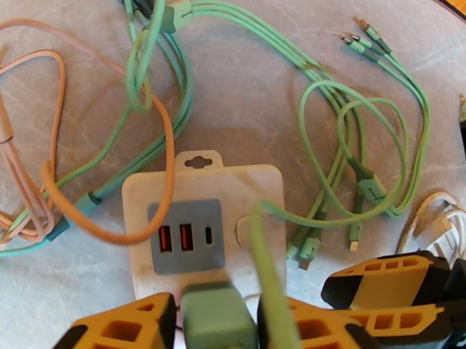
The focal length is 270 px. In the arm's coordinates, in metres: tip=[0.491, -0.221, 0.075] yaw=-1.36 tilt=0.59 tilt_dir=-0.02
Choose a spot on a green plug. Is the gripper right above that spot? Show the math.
Green plug: at (217, 322)
Spot straight below the gripper: (218, 297)
Gap right in the picture ≈ -0.003 m
Gap up in the picture ≈ -0.005 m
Picture right, in the arm's axes = (cos(yaw), sin(yaw)) = (cos(-1.36), sin(-1.36)) = (0.209, -0.978)
Picture up, in the arm's axes = (-sin(yaw), cos(yaw)) = (0.978, 0.209)
Move = gap right × picture right + gap up × picture up = -0.003 × (0.209, -0.978) + (-0.005) × (0.978, 0.209) = (-0.006, 0.002) m
Goal = tip + move = (0.491, -0.221) + (-0.006, 0.002) = (0.485, -0.219) m
Length of the move = √((-0.006)² + 0.002²) = 0.006 m
Lined up (within 0.02 m)? 0.006 < 0.02, so yes
